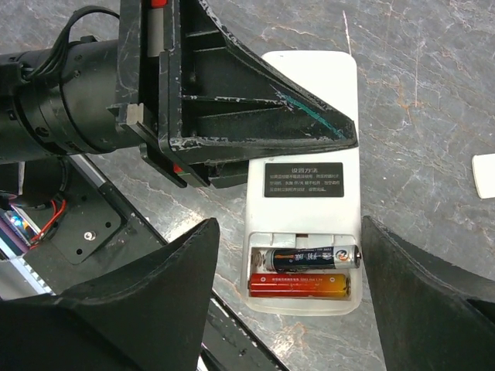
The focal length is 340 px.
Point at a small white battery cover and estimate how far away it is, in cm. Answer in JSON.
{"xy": [490, 175], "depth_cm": 37.2}
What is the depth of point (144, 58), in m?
0.150
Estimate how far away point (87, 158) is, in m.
0.373
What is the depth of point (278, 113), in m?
0.159
